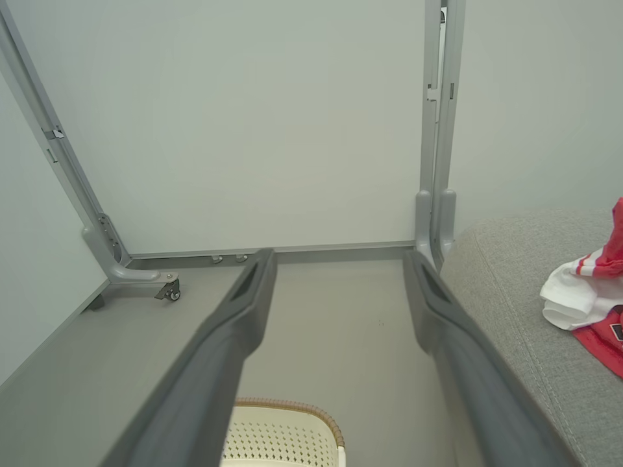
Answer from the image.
How much distance separates the camera from pixel (x=607, y=345)?
[1] 56.5 centimetres
[2] 123.6 centimetres
[3] 25.8 centimetres
Answer: [3] 25.8 centimetres
Pixel (x=176, y=296) and pixel (x=555, y=322): distance?
[1] 92.3 centimetres
[2] 62.7 centimetres
Answer: [1] 92.3 centimetres
Checking: how far is pixel (x=574, y=245) from my camera right now?
[1] 37.3 centimetres
[2] 24.4 centimetres
Answer: [1] 37.3 centimetres
